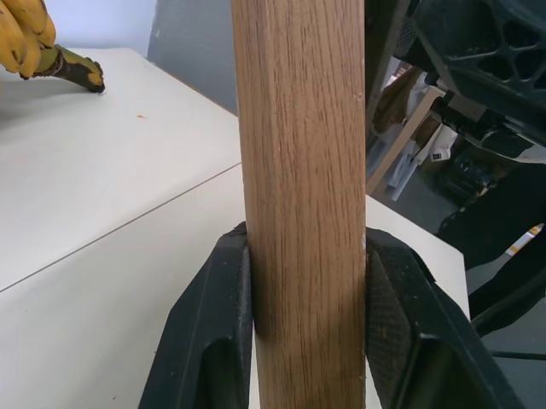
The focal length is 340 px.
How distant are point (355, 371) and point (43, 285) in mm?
254

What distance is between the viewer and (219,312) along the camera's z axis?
6.4cm

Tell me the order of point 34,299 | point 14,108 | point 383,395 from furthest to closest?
1. point 14,108
2. point 34,299
3. point 383,395

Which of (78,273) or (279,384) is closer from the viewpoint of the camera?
(279,384)

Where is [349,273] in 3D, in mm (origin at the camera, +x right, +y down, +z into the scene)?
(18, 16, 79)

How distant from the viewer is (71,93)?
1.534 feet

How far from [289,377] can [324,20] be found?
85 mm

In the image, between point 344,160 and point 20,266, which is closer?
point 344,160

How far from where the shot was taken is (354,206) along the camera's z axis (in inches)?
3.12

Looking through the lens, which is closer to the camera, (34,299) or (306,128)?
(306,128)

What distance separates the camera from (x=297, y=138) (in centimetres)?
7.8

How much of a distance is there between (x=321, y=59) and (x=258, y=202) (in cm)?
3.6

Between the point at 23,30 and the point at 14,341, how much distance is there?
10.92 inches

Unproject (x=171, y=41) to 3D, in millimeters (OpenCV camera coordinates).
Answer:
(-229, -377, 765)

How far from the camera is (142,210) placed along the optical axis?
13.76 inches

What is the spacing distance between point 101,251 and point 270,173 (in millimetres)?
263

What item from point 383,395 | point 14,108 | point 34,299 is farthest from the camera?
point 14,108

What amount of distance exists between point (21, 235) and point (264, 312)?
0.279 m

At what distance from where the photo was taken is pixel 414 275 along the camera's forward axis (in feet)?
0.235

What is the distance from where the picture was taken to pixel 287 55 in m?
0.077

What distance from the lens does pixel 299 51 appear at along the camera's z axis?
0.077 m

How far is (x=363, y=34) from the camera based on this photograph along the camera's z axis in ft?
0.254

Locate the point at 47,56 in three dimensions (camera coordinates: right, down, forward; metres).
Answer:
(-0.258, -0.172, 0.384)
